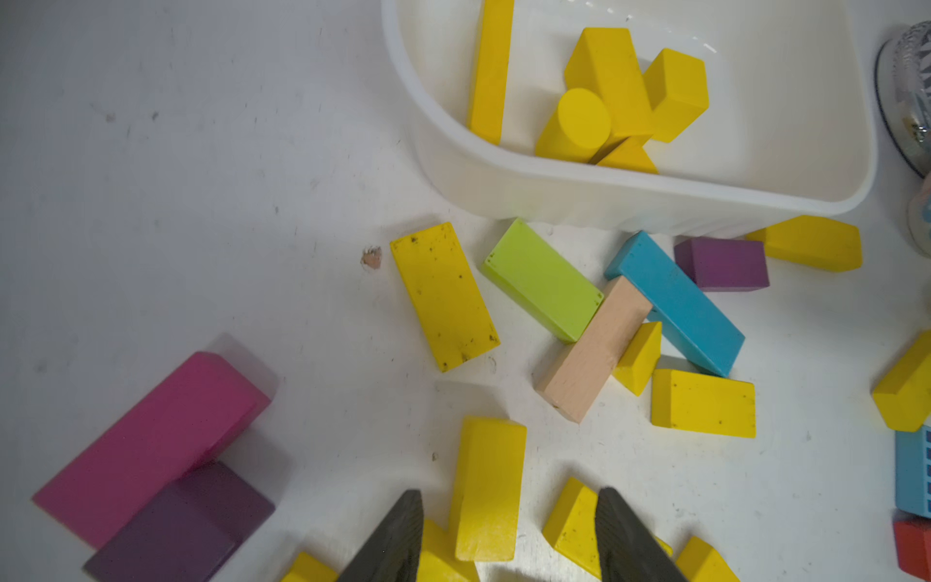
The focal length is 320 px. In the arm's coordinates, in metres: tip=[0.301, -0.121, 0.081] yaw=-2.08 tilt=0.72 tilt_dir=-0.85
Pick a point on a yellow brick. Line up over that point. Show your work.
Yellow brick: pixel (489, 483)
Going straight down, the gripper lands at: (452, 448)
Error right in the image ~ 0.015 m
Error up in the image ~ -0.013 m
Image right, in the arm's axes = (cos(yaw), sin(yaw)) = (cos(-2.08), sin(-2.08)) = (-0.487, -0.873)
Image up, in the arm's axes = (-sin(yaw), cos(yaw)) = (0.873, -0.487)
Move = error right * image right + error up * image up = 0.015 * (-0.487, -0.873) + (-0.013) * (0.873, -0.487) = (-0.019, -0.007) m
New position = tip + move = (0.301, -0.121) + (-0.019, -0.007) = (0.282, -0.128) m
Length of the move = sqrt((-0.019)**2 + (-0.007)**2) = 0.02025 m
Lined up already (within 0.02 m)? 0.02025 >= 0.02, so no
